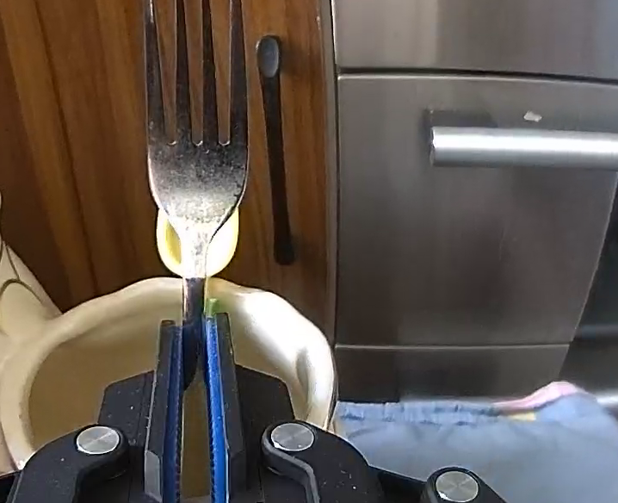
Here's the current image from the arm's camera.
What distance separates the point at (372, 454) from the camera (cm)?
22.3 cm.
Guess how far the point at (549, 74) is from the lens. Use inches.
11.5 in.
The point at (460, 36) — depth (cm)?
28.5 cm.
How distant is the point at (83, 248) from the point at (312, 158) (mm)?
193 mm.
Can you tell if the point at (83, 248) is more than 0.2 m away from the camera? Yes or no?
Yes.
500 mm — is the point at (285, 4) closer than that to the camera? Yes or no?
Yes.
